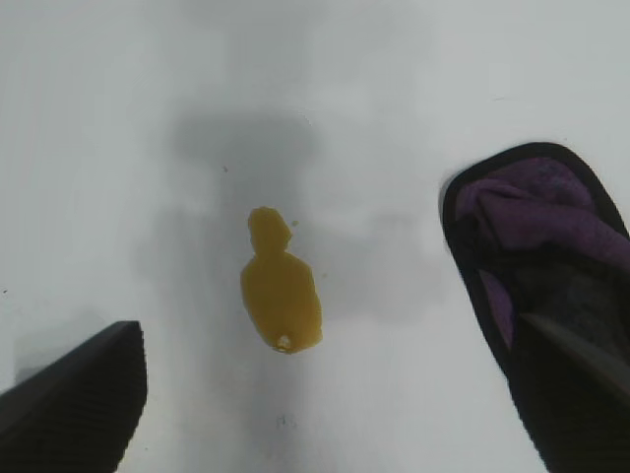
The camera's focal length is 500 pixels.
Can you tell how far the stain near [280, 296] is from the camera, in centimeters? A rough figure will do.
It's about 29 cm away.
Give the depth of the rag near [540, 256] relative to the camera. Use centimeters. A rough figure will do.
Depth: 24 cm.
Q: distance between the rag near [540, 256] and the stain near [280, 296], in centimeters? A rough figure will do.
About 14 cm.
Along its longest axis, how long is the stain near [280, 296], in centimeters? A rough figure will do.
close to 9 cm
